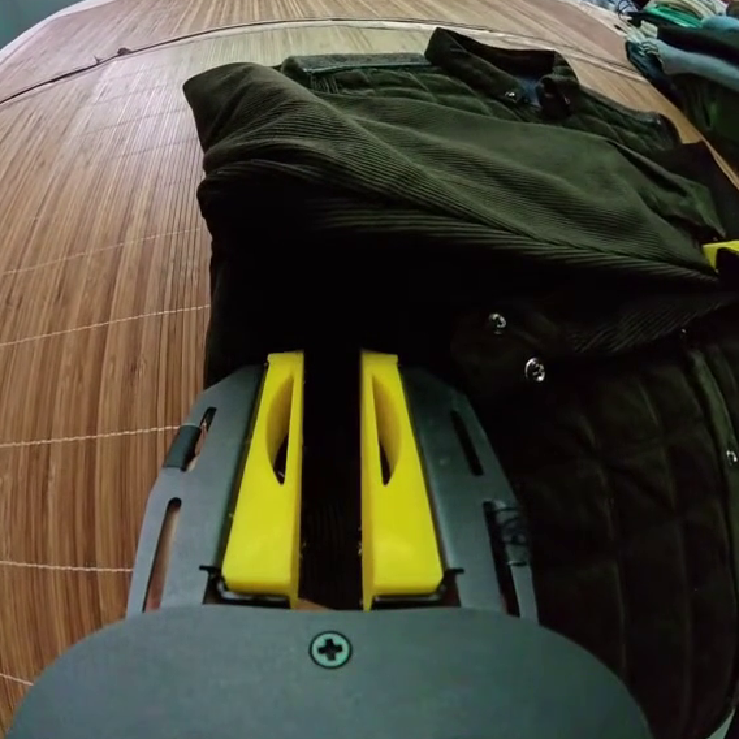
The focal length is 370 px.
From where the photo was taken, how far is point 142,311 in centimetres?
24.8

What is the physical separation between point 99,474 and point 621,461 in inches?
14.07

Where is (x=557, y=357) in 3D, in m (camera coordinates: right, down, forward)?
(0.120, -0.007, 0.220)

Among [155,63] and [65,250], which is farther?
[155,63]

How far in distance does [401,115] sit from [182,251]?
265 mm

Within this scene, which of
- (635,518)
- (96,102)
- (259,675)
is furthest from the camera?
(96,102)

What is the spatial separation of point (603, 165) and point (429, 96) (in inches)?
8.73

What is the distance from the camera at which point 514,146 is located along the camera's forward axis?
1.091ft

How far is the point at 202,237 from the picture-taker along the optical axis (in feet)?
0.922

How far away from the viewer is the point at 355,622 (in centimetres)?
5.1

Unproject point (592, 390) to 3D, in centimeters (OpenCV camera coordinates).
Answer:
(15.9, 1.5, 23.8)

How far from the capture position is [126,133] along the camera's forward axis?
334mm

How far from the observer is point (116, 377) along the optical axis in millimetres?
226

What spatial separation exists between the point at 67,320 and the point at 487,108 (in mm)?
522

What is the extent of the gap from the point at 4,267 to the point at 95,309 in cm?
15.9

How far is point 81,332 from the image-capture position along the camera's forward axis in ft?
0.771

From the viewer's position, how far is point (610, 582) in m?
0.192

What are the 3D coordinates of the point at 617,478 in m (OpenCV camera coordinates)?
(0.173, 0.074, 0.219)

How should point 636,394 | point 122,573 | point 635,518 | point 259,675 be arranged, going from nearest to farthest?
1. point 259,675
2. point 122,573
3. point 635,518
4. point 636,394

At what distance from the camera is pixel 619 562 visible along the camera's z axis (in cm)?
19.8

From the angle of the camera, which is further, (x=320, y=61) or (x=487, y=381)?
(x=320, y=61)

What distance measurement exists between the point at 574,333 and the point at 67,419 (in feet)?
1.195

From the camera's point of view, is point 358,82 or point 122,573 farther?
point 358,82
